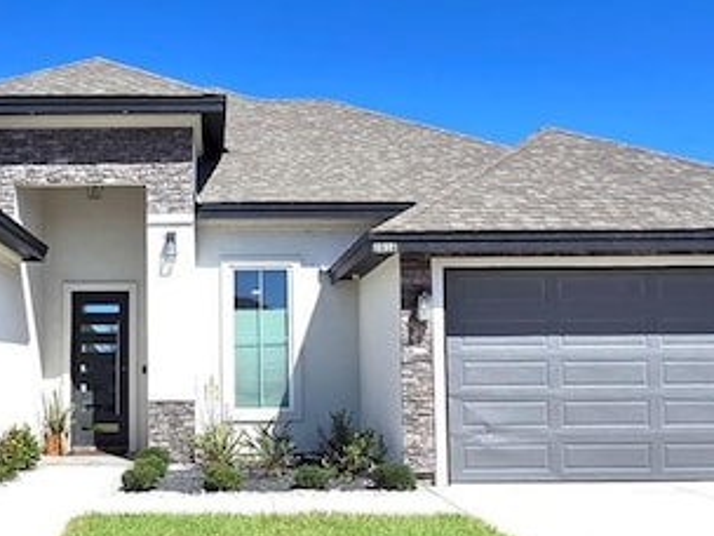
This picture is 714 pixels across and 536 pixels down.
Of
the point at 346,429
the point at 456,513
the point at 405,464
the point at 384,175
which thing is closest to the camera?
the point at 456,513

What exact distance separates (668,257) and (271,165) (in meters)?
6.62

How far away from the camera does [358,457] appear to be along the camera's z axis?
1043cm

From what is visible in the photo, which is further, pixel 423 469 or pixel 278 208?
pixel 278 208

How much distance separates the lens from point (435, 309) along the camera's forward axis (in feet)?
33.7

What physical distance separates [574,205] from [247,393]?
5602 mm

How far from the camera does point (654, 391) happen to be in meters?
10.6

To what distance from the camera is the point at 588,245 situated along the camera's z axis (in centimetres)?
1035

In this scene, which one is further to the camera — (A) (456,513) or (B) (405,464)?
(B) (405,464)

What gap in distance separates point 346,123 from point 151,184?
5.42 m

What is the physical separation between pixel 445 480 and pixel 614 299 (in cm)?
329

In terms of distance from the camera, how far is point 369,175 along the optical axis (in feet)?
45.5

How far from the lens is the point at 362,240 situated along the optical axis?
1035 cm

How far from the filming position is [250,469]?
35.9 ft

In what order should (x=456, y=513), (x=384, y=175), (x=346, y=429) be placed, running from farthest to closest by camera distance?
1. (x=384, y=175)
2. (x=346, y=429)
3. (x=456, y=513)

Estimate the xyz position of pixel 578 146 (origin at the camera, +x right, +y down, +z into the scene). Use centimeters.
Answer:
(352, -192, 1340)

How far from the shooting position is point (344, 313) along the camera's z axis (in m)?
12.8

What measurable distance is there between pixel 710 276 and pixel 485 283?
3.01 metres

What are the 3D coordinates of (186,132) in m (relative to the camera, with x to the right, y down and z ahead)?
(-2.74, -2.14, 12.35)

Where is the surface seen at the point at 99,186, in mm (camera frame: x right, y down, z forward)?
(-4171, -1315, 12292)

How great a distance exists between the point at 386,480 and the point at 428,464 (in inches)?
30.4

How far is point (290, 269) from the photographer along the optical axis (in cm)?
1279
